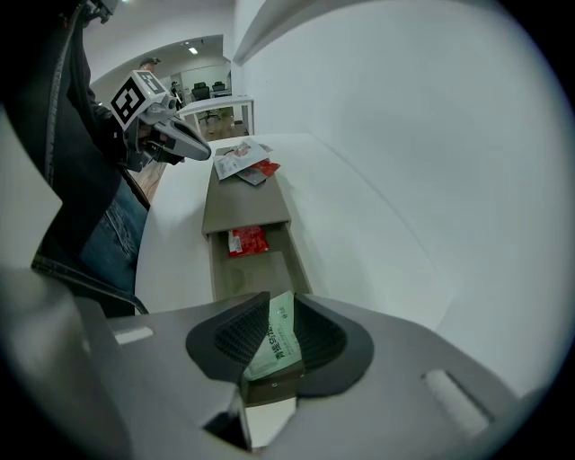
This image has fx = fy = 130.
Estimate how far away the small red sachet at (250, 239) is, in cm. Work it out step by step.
Actual size ≈ 5.5 cm
Edges: (228, 243), (264, 238)
Size in pixels = √((264 - 228)² + (243 - 238)²) = 36 px
Depth = focal length × actual size / size in pixels = 130 × 5.5 / 36 = 19.9 cm
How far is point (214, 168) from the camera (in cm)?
23.1
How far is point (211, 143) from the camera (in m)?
0.436
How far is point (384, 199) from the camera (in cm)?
32.8
